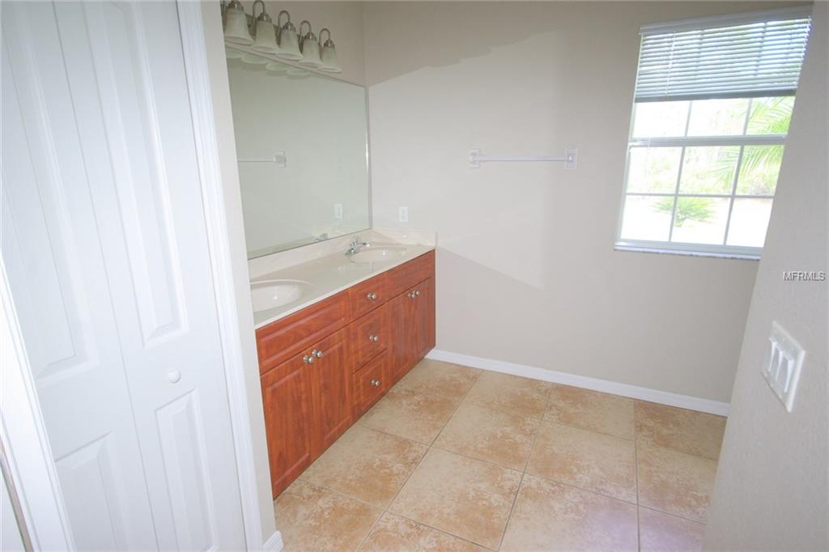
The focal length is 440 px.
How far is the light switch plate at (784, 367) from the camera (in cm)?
78.5
